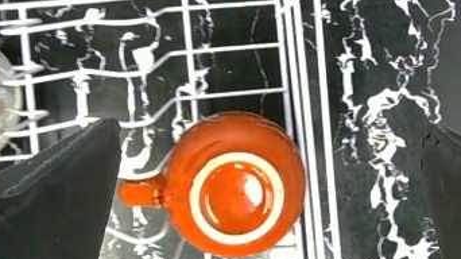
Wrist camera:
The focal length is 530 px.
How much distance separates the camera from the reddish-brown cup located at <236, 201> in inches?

11.1

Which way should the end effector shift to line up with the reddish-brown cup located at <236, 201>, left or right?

left

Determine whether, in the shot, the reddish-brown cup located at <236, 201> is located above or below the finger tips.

below

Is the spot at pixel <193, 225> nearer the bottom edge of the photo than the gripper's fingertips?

yes

